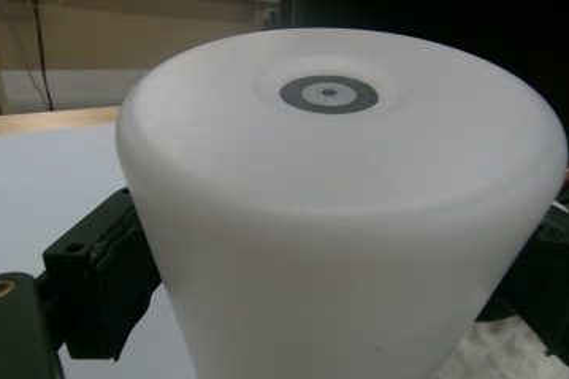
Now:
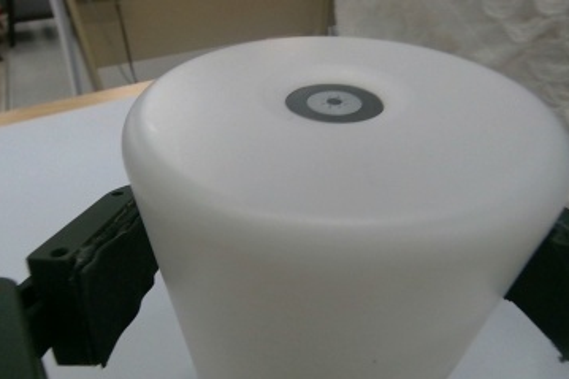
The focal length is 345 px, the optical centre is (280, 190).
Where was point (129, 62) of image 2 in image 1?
[42, 71]
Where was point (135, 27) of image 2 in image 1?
[54, 35]
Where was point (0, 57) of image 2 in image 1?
out of view
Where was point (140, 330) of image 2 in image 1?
out of view
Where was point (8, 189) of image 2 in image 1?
out of view
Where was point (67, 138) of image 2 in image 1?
out of view
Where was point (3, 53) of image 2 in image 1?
out of view
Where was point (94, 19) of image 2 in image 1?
[3, 17]
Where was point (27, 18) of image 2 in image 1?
out of view
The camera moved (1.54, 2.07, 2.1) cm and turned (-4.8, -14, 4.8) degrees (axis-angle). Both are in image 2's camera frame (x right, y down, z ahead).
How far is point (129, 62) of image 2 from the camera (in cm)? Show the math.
Same point in image 1: (42, 71)
Lens distortion: small
Corrected for the turn = (42, 71) rotated by (4.8, 14, -4.8) degrees = (137, 70)
Disparity in x = 137 − 129 = 8 px, too small to triangulate
Depth ≈ 142.4 cm
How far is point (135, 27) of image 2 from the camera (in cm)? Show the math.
Same point in image 1: (54, 35)
Lens distortion: small
Corrected for the turn = (54, 35) rotated by (4.8, 14, -4.8) degrees = (142, 35)
Disparity in y = 35 − 27 = 8 px, too small to triangulate
Depth ≈ 136.4 cm
